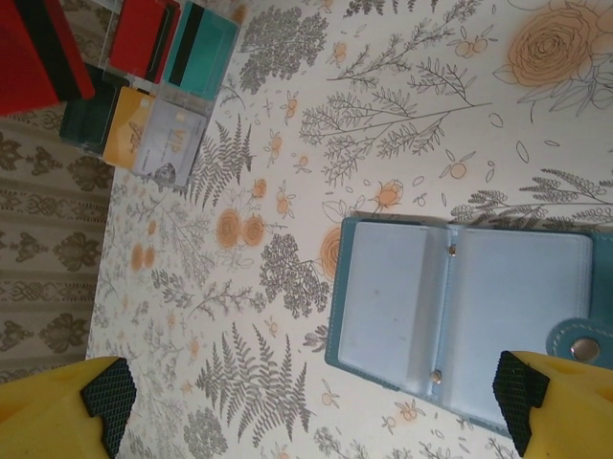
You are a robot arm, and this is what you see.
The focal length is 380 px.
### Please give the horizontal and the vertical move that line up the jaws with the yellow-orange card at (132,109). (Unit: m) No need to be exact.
0.19 m to the left, then 0.02 m up.

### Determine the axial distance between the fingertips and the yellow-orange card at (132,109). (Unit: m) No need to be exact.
0.36 m.

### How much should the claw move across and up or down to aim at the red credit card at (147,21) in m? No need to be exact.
0.18 m to the left, then 0.11 m up.

